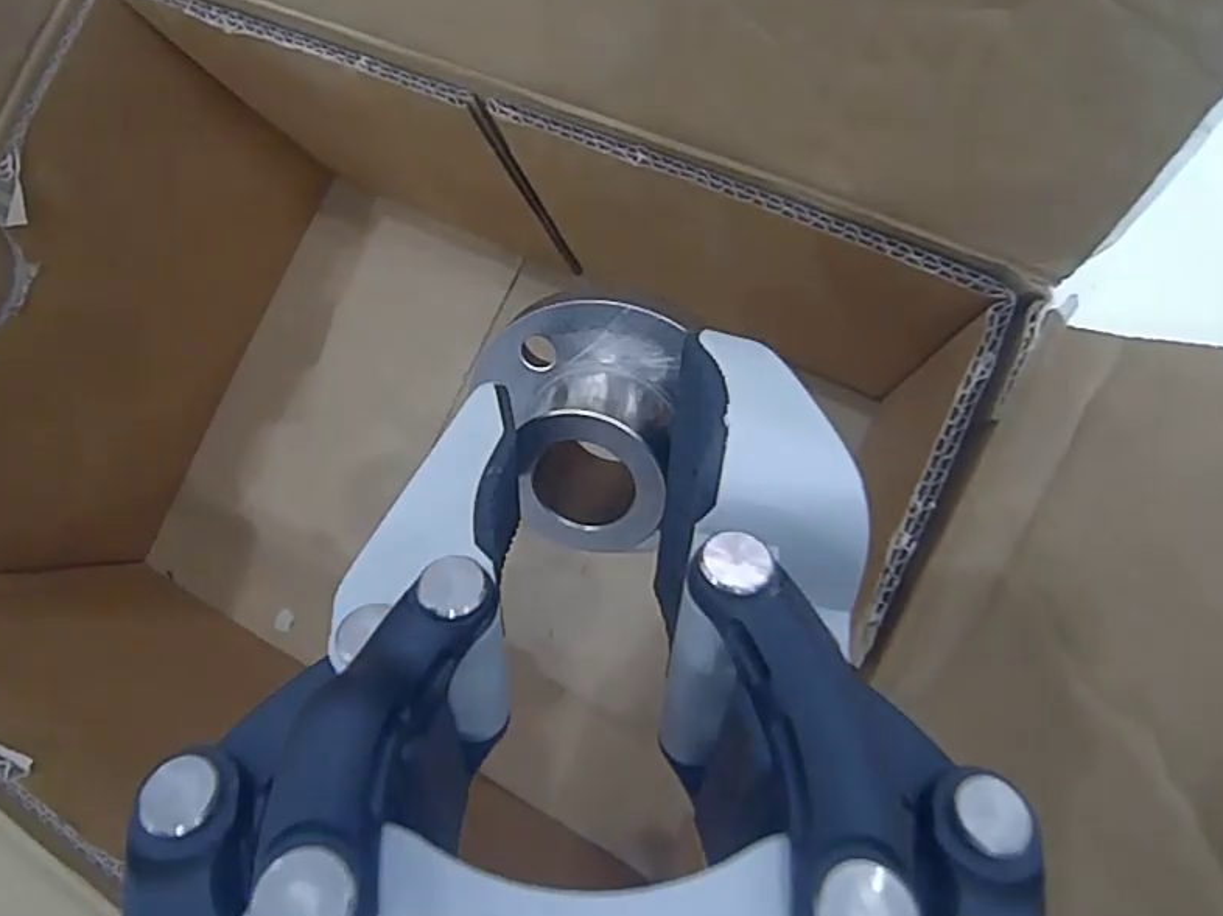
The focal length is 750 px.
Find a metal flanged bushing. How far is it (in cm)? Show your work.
Pixel: (606, 346)
Edge pixels: (556, 540), (587, 298)
Size in the image = √((587 - 556)² + (540 - 298)²) = 244 px
Real size ≈ 4.7 cm
Distance = focal length · real size / size in the image = 750 · 4.7 / 244 = 14.4 cm
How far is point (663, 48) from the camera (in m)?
0.166
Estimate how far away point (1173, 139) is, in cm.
12.2
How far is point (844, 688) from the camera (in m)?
0.077
